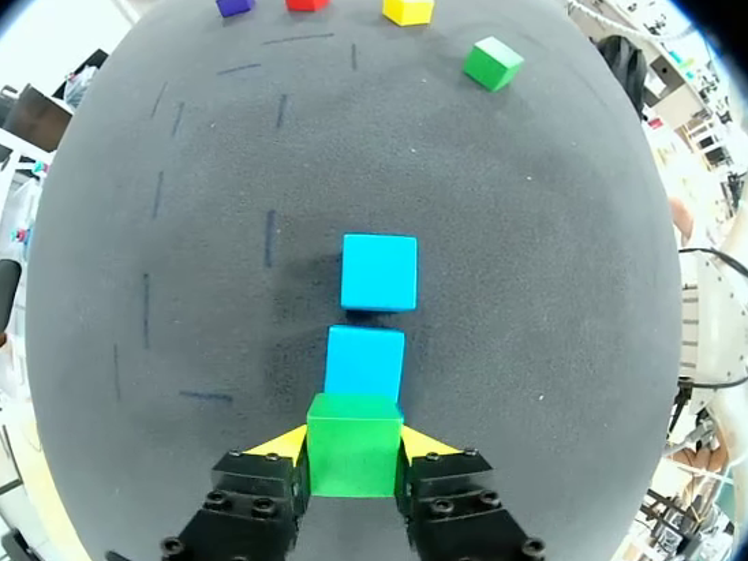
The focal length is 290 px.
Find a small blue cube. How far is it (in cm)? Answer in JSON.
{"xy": [380, 262], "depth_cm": 11.2}
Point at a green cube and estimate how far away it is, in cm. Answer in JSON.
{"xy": [355, 429], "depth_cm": 8.6}
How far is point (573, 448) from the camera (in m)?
0.14
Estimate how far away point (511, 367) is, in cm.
14.1
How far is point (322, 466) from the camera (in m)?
0.09
